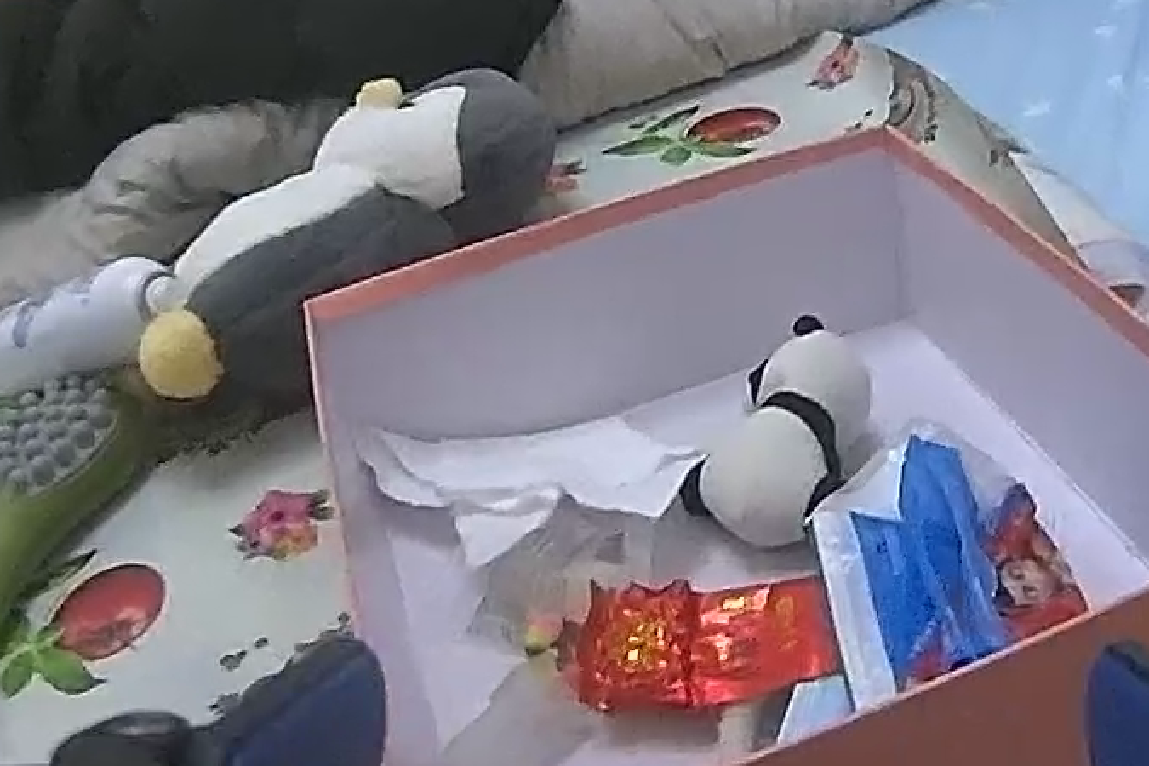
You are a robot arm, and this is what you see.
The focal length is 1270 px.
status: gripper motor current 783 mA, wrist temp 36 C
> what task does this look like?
Putting items into or taking them out of a box
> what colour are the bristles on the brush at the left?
Grey
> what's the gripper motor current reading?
783 mA
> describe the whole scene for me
An open box with a pale interior and orange-red rim sits on a patterned cloth, holding a panda plush, a shiny red packet, white paper and a clear bag with blue and red contents. Left of the box are a grey and white plush with yellow parts, a green brush and a white cylindrical object. Dark and beige fabric lies at the top, and dark blue gripper tips show at the bottom edges.
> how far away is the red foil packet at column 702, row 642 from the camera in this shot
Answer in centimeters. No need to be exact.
Approx. 50 cm.
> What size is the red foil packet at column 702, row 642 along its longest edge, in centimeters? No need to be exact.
Approx. 11 cm.
